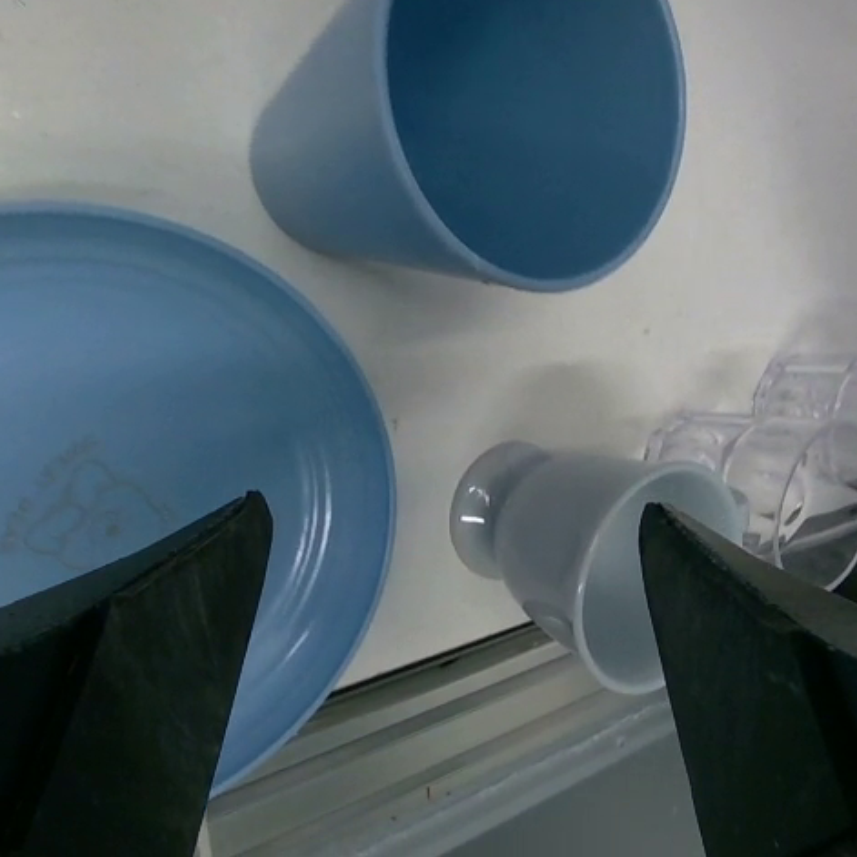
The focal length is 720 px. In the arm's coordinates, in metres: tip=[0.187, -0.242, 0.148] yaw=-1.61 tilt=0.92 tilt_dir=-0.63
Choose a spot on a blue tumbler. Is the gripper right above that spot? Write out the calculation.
Blue tumbler: at (486, 133)
Spot straight below the gripper: (249, 429)
Error right in the image ~ 0.062 m
Error up in the image ~ 0.100 m
Image right, in the arm's axes = (cos(yaw), sin(yaw)) = (cos(-1.61), sin(-1.61)) = (-0.039, -0.999)
Image up, in the arm's axes = (-sin(yaw), cos(yaw)) = (0.999, -0.039)
Move = error right * image right + error up * image up = 0.062 * (-0.039, -0.999) + 0.100 * (0.999, -0.039) = (0.097, -0.066) m
New position = tip + move = (0.187, -0.242) + (0.097, -0.066) = (0.284, -0.308) m
Length of the move = sqrt(0.097**2 + (-0.066)**2) = 0.117 m
Lined up (within 0.02 m)? 0.117 >= 0.02, so no
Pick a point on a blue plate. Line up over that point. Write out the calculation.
Blue plate: at (113, 377)
Spot straight below the gripper: (249, 429)
Error right in the image ~ -0.043 m
Error up in the image ~ 0.020 m
Image right, in the arm's axes = (cos(yaw), sin(yaw)) = (cos(-1.61), sin(-1.61)) = (-0.039, -0.999)
Image up, in the arm's axes = (-sin(yaw), cos(yaw)) = (0.999, -0.039)
Move = error right * image right + error up * image up = -0.043 * (-0.039, -0.999) + 0.020 * (0.999, -0.039) = (0.022, 0.042) m
New position = tip + move = (0.187, -0.242) + (0.022, 0.042) = (0.209, -0.200) m
Length of the move = sqrt(0.022**2 + 0.042**2) = 0.047 m
Lined up to begin with (within 0.02 m)? 0.047 >= 0.02, so no
